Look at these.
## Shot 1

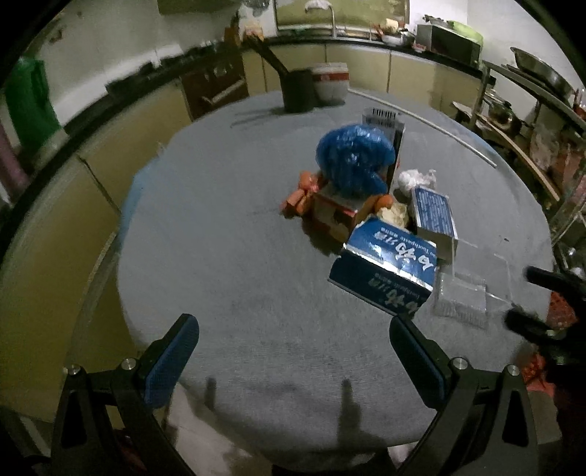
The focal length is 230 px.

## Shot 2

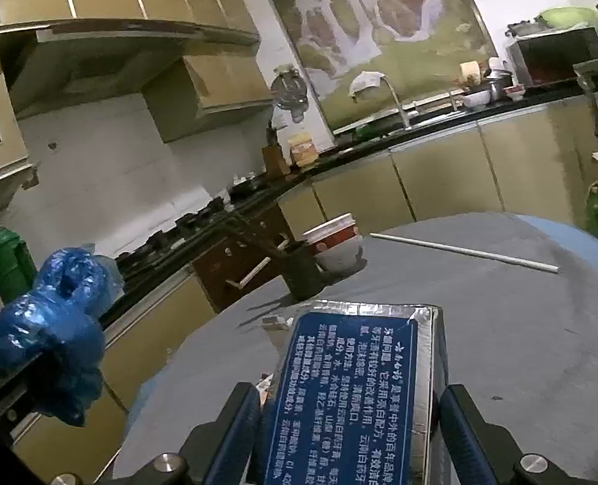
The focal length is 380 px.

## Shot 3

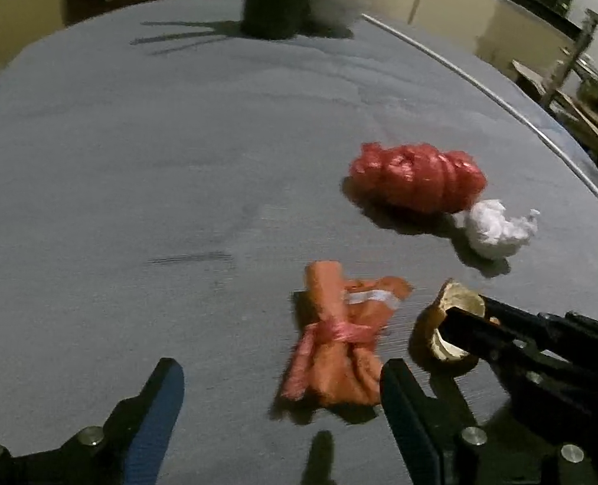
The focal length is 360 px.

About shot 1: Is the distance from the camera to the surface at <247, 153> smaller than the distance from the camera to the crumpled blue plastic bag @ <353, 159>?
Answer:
No
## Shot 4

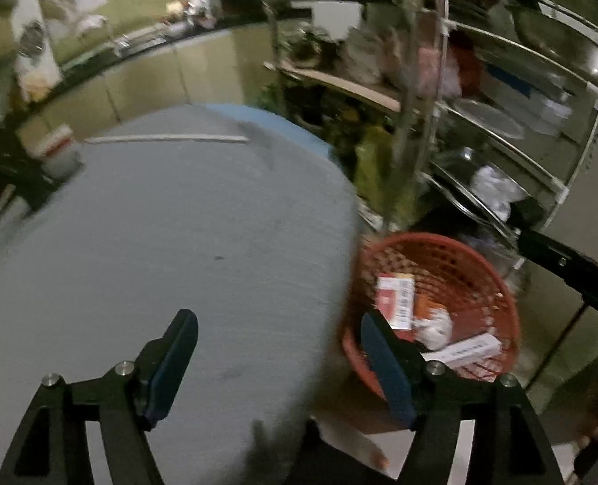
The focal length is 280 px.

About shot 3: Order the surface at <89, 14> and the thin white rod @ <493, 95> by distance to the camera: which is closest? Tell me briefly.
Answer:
Going with the thin white rod @ <493, 95>.
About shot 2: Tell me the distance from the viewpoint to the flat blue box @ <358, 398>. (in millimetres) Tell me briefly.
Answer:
About 102 mm from the camera.
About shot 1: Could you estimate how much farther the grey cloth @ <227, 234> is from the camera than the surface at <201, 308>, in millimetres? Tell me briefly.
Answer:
51 mm more distance.
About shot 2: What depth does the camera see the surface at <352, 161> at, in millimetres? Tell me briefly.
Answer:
Maybe 1759 mm.
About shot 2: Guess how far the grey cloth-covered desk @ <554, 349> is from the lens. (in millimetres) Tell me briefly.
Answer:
Around 317 mm.
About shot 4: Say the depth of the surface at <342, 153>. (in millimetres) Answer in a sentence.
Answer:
I'd estimate 898 mm.
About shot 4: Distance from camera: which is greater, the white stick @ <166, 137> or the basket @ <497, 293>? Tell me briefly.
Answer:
the white stick
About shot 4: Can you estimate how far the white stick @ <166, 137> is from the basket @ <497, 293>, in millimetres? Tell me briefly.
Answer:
roughly 643 mm
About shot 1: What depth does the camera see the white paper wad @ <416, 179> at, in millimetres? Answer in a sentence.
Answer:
I'd estimate 255 mm.
